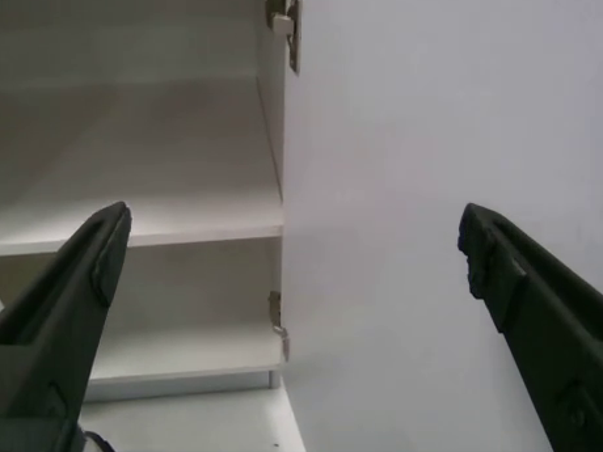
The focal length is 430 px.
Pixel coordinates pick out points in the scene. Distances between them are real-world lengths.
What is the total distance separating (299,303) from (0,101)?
606 millimetres

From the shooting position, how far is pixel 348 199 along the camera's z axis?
291 millimetres

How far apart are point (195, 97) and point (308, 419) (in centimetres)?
52.9

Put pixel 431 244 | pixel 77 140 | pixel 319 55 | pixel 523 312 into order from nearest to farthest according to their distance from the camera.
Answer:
pixel 523 312 < pixel 431 244 < pixel 319 55 < pixel 77 140

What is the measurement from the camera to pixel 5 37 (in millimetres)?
663

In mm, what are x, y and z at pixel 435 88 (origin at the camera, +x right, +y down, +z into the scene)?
(53, -55, 178)

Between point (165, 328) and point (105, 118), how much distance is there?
0.35m

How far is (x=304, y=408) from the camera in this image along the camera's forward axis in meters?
0.54

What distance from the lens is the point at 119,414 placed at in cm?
71.2

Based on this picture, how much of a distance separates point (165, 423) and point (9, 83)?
0.65 meters

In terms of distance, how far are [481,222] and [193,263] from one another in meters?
0.70

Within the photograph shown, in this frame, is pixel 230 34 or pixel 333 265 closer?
pixel 333 265

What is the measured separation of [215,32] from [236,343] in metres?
0.52

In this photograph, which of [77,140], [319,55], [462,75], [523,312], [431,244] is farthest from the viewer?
[77,140]

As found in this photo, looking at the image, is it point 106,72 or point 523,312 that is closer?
point 523,312

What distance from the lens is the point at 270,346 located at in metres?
0.68

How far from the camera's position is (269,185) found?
54.6 centimetres

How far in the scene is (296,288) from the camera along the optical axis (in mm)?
484

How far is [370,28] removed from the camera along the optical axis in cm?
22.1

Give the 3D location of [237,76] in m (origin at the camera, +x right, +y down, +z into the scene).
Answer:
(-0.117, -0.272, 0.778)

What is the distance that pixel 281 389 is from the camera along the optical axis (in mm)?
754

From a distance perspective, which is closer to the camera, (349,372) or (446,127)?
(446,127)

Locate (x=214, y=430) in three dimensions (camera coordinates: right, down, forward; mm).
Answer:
(-145, 339, 702)
